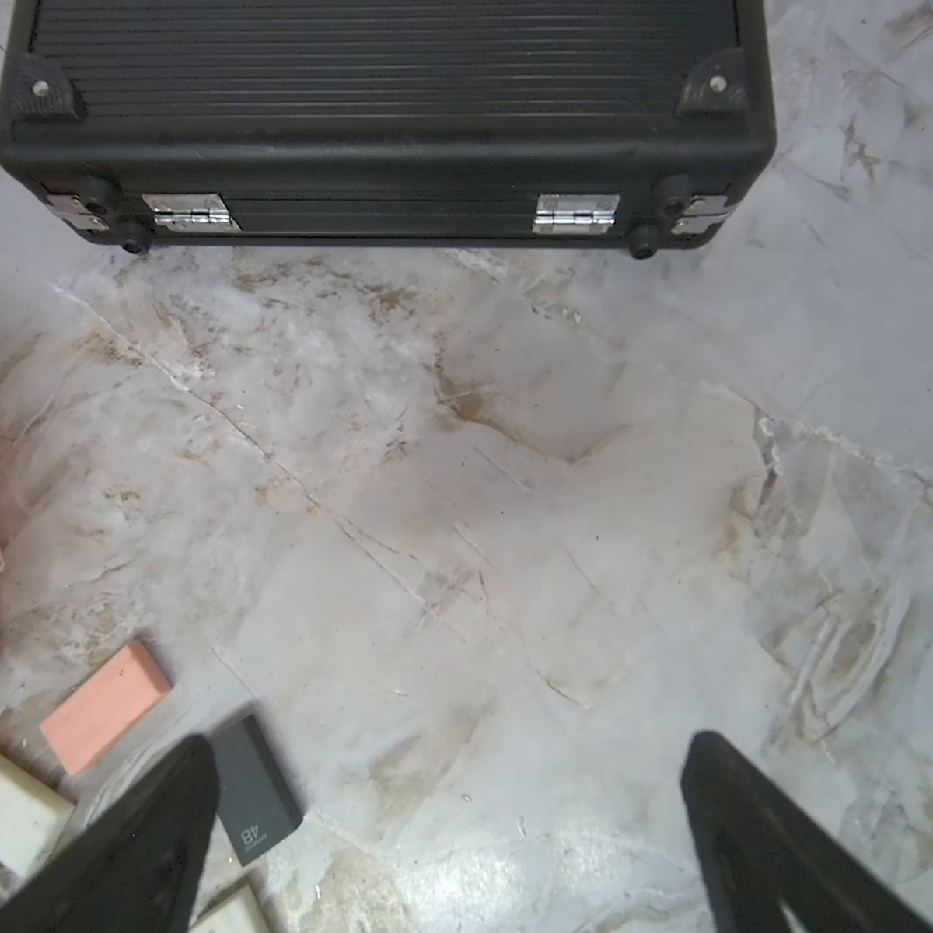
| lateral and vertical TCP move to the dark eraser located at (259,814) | 7.5 cm left / 11.4 cm down. |
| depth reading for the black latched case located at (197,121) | 19.3 cm. |
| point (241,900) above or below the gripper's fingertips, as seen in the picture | Below. |
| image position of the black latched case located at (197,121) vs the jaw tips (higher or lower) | Higher. |
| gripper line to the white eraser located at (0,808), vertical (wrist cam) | 11.6 cm down. |
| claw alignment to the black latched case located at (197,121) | 9.6 cm left / 10.7 cm up. |
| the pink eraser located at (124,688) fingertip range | 18.0 cm. |
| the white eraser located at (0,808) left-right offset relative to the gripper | 17.8 cm left. |
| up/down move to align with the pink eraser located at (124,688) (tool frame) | 8.2 cm down. |
